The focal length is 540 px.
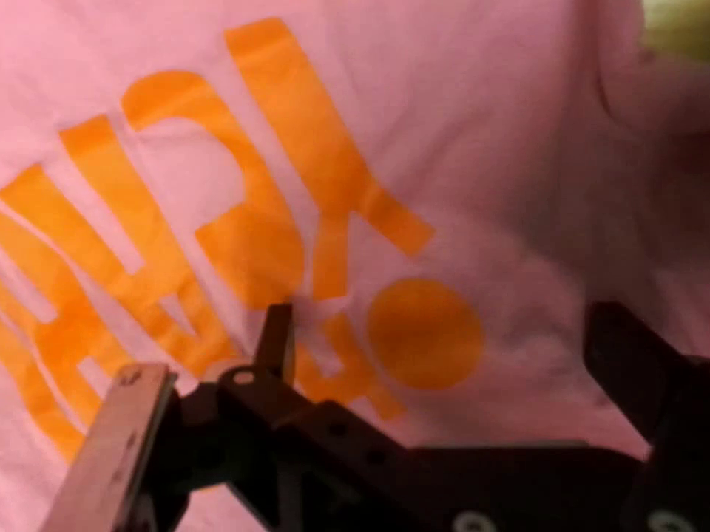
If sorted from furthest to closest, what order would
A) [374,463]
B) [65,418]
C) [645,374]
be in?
[65,418] → [645,374] → [374,463]

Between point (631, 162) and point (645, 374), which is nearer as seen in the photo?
point (645, 374)

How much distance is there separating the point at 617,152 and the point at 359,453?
126mm

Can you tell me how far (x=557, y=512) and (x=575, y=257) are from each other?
9.9cm

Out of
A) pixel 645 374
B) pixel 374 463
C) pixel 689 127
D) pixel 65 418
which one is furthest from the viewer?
pixel 65 418

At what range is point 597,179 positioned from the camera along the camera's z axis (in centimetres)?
16.3

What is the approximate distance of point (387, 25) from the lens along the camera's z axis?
0.541ft

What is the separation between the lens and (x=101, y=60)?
6.64 inches

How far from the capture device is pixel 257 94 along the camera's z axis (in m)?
0.17

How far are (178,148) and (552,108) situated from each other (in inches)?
4.53

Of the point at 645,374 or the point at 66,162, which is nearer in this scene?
the point at 645,374

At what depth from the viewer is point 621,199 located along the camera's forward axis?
6.37 inches

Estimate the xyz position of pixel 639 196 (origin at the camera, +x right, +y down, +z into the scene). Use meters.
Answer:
(0.084, -0.021, 0.161)

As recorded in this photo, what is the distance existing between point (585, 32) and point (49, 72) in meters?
0.16

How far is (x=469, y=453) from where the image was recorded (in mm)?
94

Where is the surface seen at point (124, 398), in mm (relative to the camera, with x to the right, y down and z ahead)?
(-45, 26, 105)

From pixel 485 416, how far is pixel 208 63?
0.14 meters

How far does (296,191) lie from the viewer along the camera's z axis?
0.557ft

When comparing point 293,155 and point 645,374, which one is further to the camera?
point 293,155

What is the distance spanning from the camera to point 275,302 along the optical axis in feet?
0.57

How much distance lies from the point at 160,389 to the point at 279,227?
0.245 ft

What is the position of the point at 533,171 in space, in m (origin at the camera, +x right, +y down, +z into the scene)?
(0.054, -0.029, 0.164)

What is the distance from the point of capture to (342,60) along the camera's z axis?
16.7 centimetres
